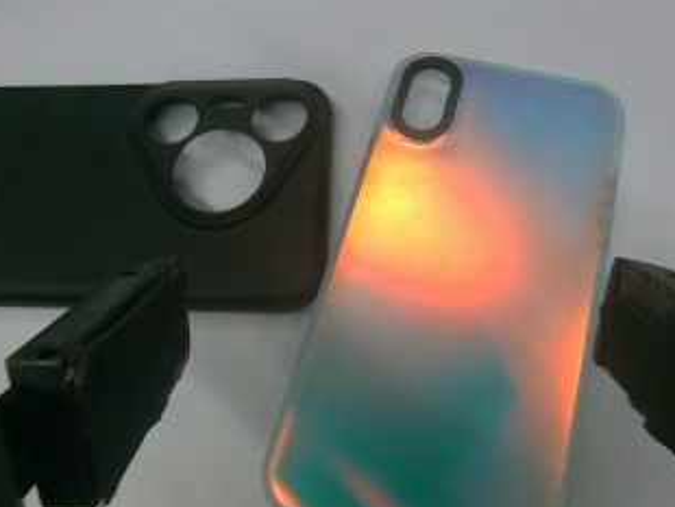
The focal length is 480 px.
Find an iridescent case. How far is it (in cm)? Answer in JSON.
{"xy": [425, 423], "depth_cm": 12.7}
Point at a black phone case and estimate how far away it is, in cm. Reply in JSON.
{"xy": [31, 201], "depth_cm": 14.7}
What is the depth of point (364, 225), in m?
0.144
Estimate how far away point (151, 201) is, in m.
0.145
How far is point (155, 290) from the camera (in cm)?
7.7
